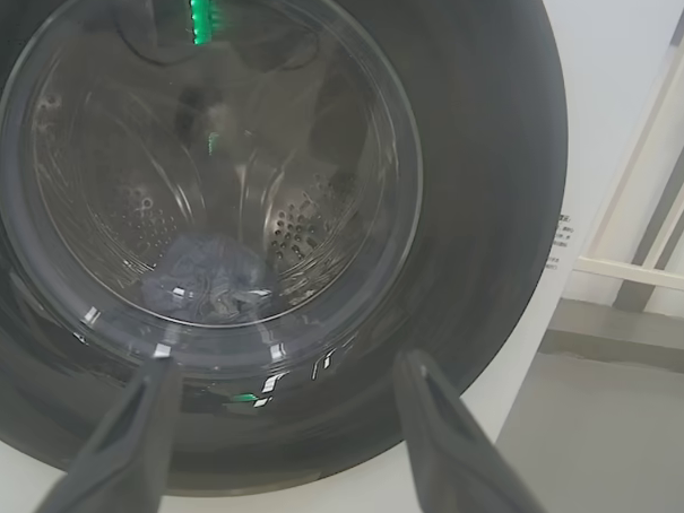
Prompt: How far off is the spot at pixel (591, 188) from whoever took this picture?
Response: 0.448 m

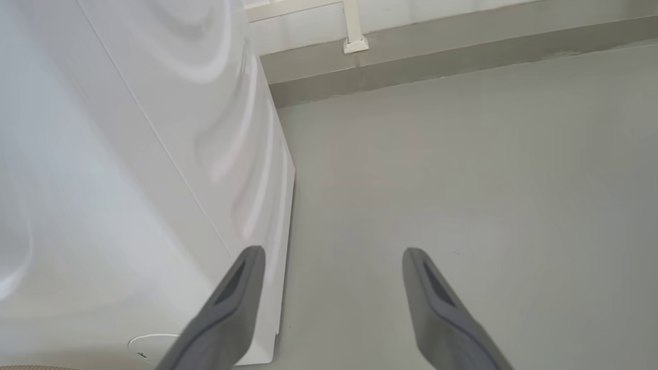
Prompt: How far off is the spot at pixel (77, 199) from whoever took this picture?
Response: 0.254 m

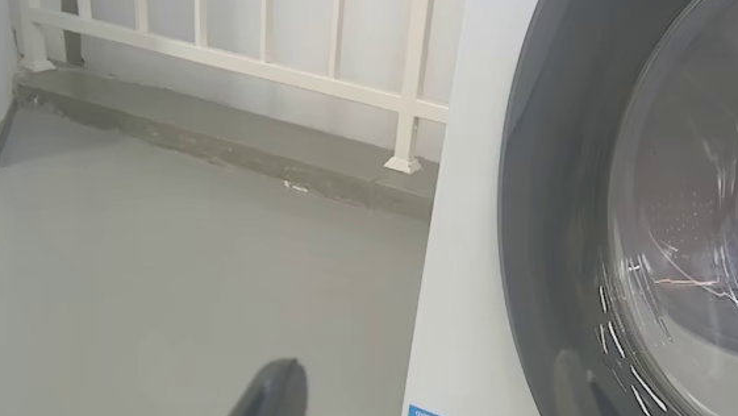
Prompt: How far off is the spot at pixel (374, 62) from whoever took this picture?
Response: 1.531 m

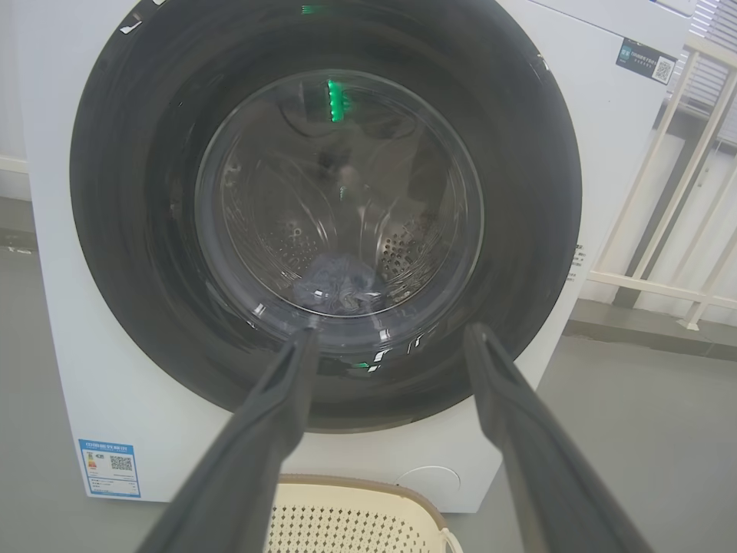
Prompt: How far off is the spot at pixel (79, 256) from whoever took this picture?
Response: 0.397 m

